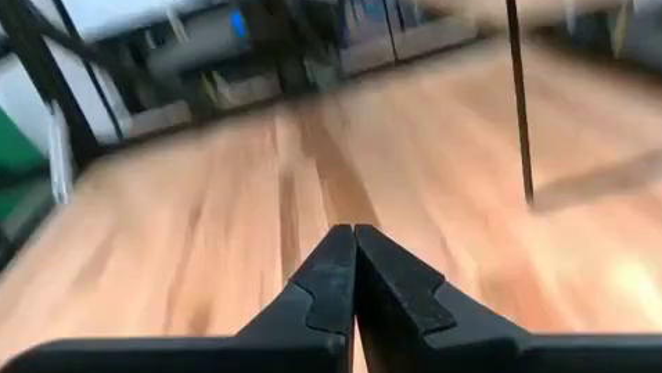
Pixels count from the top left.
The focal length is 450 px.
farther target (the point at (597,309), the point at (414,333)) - the point at (597,309)
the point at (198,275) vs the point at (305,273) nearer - the point at (305,273)
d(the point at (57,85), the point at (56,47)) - 0.056 meters
